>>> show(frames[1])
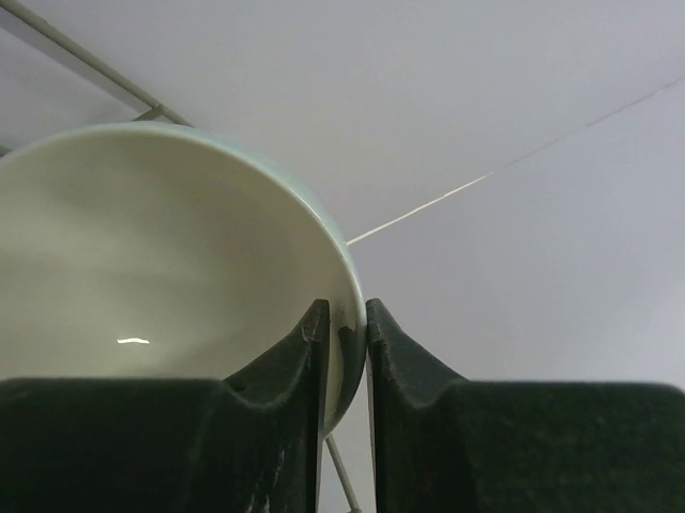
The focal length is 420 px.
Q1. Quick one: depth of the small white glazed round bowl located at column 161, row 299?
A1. 16.4cm

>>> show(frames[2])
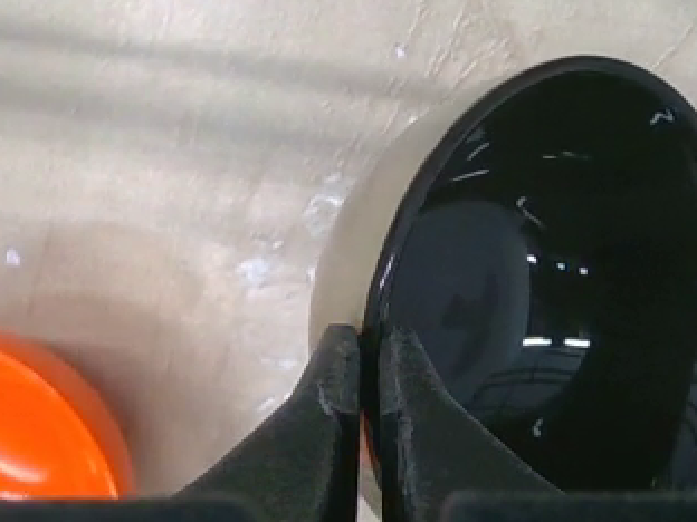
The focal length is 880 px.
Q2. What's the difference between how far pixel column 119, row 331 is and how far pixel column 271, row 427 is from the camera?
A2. 19.4cm

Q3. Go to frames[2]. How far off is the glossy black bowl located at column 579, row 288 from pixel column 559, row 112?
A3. 5.1cm

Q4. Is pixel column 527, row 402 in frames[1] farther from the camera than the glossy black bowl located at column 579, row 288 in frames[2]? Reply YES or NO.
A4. NO

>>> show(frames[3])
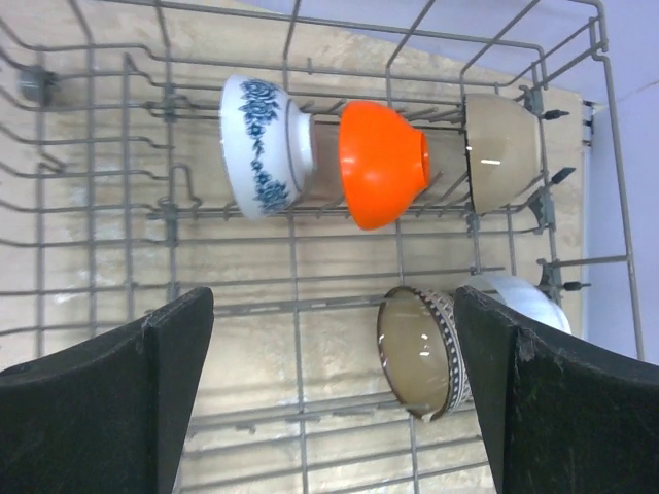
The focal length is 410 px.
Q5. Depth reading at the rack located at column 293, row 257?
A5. 40.8cm

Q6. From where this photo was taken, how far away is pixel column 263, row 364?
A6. 39.5cm

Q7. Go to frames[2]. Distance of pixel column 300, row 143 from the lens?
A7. 27.0cm

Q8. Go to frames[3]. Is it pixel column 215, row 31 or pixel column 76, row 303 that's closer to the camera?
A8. Pixel column 76, row 303

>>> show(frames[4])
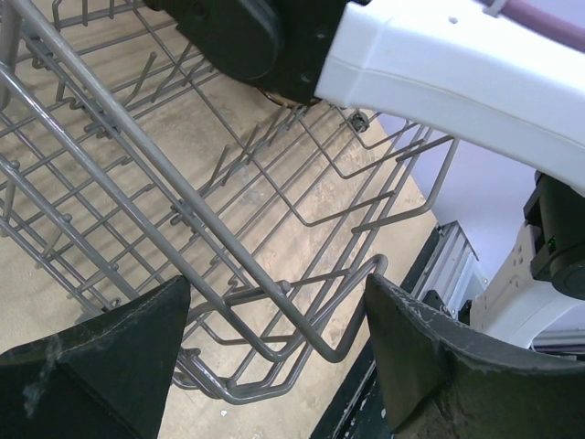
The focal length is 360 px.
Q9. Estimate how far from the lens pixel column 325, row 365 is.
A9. 42.4cm

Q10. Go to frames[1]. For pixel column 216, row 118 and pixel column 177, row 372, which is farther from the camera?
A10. Pixel column 216, row 118

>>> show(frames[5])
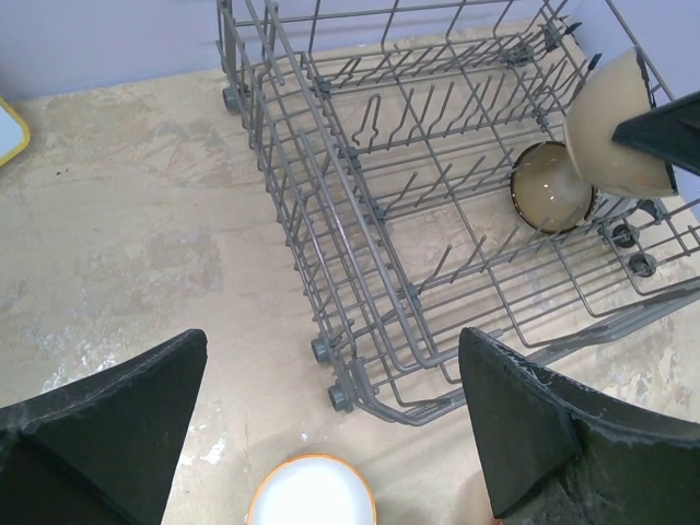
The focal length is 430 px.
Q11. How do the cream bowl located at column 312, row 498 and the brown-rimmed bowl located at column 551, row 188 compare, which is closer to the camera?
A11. The cream bowl

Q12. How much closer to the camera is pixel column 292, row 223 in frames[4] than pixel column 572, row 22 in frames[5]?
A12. 35.4cm

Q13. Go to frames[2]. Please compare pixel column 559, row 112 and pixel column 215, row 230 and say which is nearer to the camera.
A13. Pixel column 559, row 112

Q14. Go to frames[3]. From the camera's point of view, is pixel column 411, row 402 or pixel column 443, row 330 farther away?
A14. Pixel column 411, row 402

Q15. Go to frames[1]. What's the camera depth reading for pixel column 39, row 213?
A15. 13.2cm

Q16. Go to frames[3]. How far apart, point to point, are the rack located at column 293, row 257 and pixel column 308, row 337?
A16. 8.1cm

